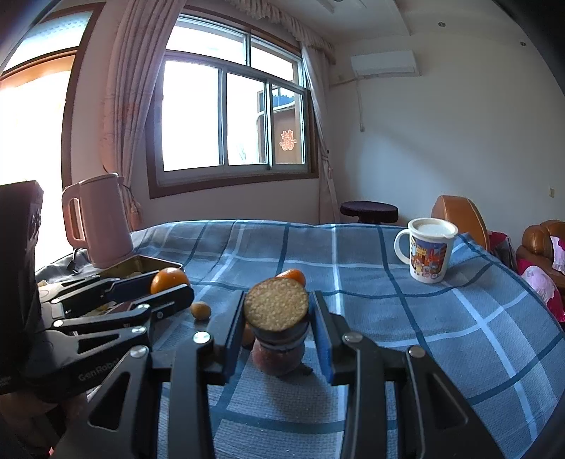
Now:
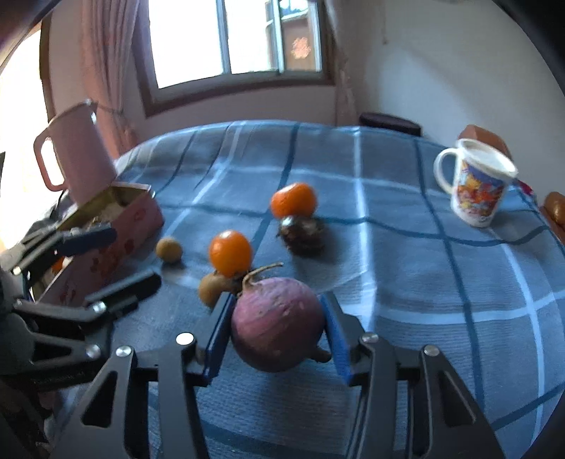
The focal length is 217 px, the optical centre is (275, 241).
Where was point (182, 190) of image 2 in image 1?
[199, 271]
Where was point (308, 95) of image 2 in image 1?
[294, 188]
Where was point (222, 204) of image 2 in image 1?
[235, 284]
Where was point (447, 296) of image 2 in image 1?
[402, 330]
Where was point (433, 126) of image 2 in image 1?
[408, 205]
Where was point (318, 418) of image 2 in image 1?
[318, 402]
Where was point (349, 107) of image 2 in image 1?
[331, 197]
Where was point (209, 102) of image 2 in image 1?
[207, 192]
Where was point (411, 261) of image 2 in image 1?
[373, 313]
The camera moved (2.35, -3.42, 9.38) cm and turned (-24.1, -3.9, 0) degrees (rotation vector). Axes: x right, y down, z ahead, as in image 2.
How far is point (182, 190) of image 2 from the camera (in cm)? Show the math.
Match in image 1: (199, 271)
Lens distortion: too large to triangulate
Estimated depth ≈ 30.8 cm
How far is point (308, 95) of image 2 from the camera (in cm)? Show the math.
Match in image 1: (294, 188)
Lens distortion: too large to triangulate
Estimated depth ≈ 163.6 cm
